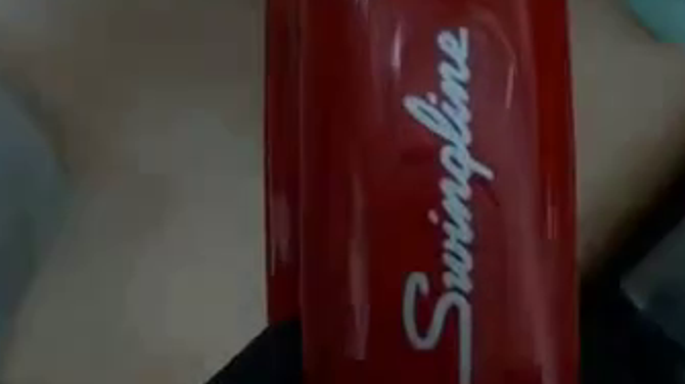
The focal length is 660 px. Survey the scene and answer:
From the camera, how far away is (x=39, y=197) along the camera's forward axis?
0.18m

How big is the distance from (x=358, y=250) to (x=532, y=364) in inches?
0.82

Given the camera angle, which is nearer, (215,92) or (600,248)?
(215,92)

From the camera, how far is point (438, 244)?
0.216ft

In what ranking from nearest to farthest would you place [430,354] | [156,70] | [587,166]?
[430,354]
[156,70]
[587,166]

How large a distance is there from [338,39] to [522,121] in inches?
0.81

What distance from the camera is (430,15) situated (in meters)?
0.07

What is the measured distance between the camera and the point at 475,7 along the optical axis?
2.69 inches

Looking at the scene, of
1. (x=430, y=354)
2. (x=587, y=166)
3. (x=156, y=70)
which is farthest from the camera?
(x=587, y=166)

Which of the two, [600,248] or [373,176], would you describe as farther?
[600,248]

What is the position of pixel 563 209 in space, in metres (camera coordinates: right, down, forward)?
(0.023, 0.002, 0.069)

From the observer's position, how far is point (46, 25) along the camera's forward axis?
17.6 cm

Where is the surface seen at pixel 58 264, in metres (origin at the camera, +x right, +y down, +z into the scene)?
(-0.086, 0.022, 0.200)

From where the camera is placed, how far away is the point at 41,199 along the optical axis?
17.7 cm

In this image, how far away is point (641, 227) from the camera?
0.761ft

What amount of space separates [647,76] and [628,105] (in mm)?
11

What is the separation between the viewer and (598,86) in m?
0.22

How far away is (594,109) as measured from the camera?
0.724 ft

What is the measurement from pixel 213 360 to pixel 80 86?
0.10 m

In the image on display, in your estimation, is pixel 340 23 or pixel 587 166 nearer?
pixel 340 23

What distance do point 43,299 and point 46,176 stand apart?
0.04 m

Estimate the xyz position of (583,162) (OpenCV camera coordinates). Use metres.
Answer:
(0.082, -0.010, 0.228)

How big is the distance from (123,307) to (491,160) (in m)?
0.17
